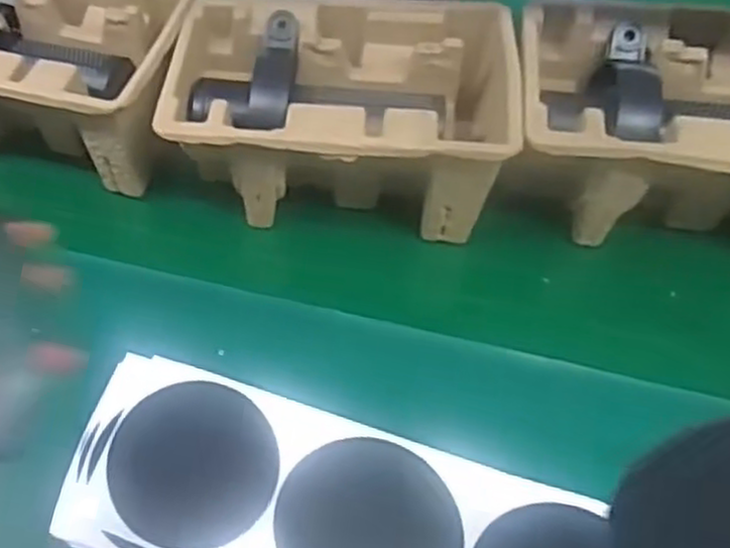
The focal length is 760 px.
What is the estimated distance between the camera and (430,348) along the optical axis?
516mm

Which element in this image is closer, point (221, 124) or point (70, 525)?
point (70, 525)

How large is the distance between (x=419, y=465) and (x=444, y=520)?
30 mm

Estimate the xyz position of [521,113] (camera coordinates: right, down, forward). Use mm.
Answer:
(92, -99, 496)

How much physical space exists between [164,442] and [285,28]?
29.9 cm

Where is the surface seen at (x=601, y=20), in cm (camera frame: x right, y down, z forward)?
(15.4, -17.3, 55.7)

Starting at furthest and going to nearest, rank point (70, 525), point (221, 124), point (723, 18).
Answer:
point (723, 18), point (221, 124), point (70, 525)

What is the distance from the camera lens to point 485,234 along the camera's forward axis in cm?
57.0

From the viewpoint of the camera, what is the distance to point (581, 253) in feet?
1.88

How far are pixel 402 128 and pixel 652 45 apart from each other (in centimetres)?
19.2

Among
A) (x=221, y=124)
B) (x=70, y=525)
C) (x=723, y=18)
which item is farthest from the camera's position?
(x=723, y=18)

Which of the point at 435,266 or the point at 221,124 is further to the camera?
the point at 435,266

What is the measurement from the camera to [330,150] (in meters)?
0.48

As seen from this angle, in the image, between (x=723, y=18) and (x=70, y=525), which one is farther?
(x=723, y=18)

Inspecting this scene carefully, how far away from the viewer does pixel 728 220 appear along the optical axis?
0.58 m

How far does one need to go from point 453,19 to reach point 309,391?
27.9cm

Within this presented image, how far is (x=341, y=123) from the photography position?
0.48 m

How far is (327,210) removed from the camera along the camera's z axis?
1.919ft

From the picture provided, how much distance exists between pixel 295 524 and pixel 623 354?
29.0 cm

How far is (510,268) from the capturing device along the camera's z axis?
1.905 feet

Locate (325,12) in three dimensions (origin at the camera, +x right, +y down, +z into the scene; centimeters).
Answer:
(-3.2, -18.8, 54.8)

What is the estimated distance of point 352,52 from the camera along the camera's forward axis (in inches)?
22.10

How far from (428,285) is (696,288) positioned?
17.5 cm
